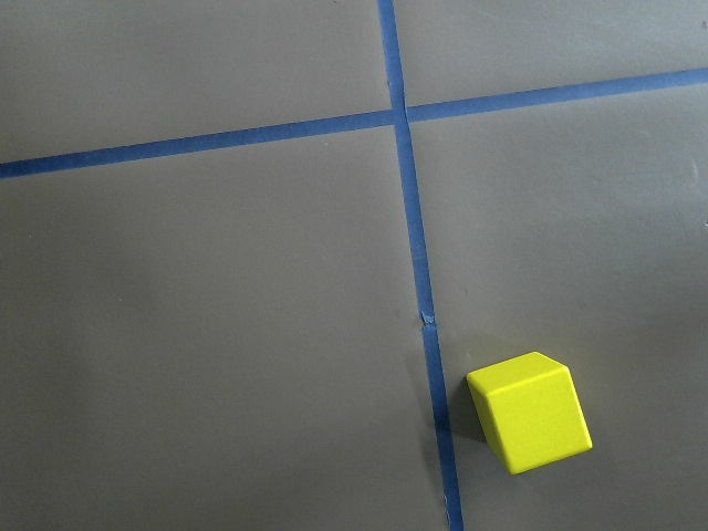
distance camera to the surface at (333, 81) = 33.1 cm
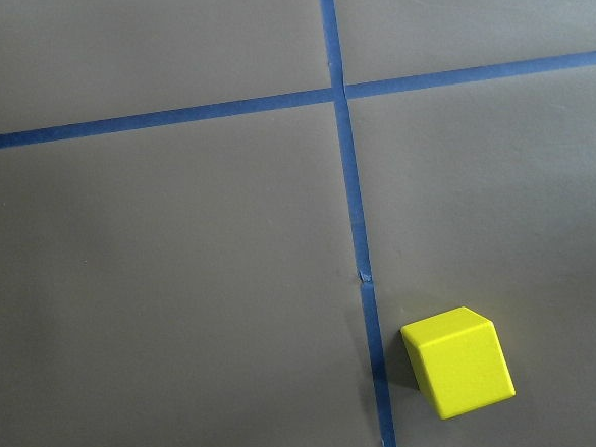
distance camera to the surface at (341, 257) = 33.7 cm
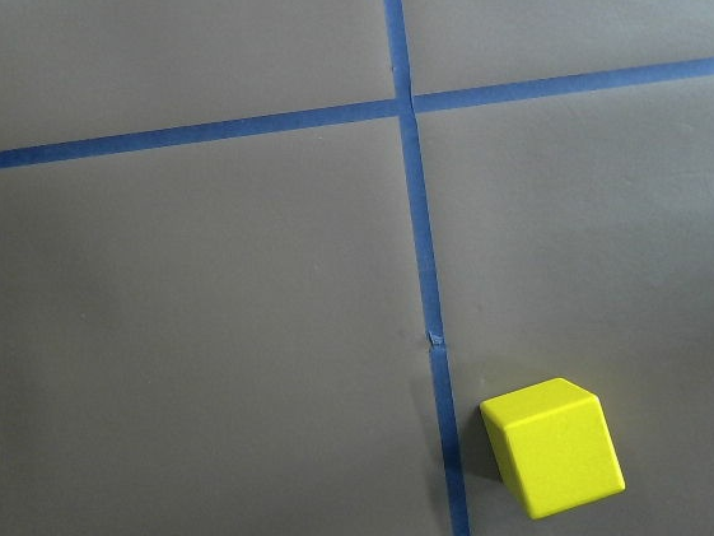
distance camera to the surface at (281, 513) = 33.2 cm
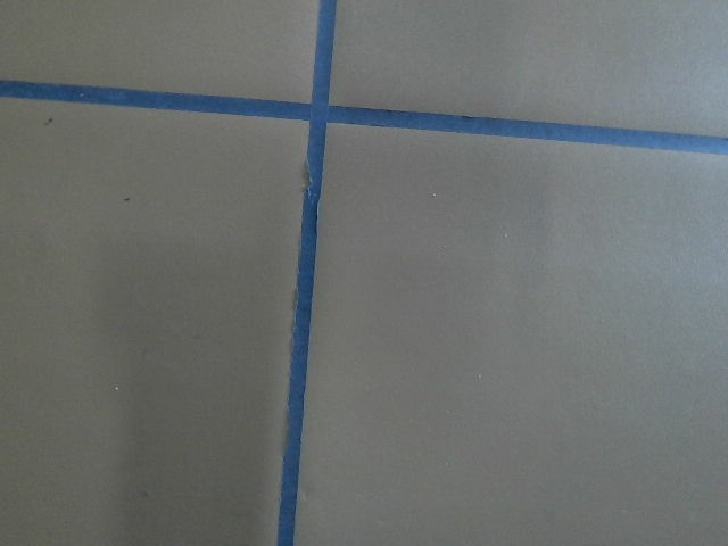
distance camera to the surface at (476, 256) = 31.8 cm
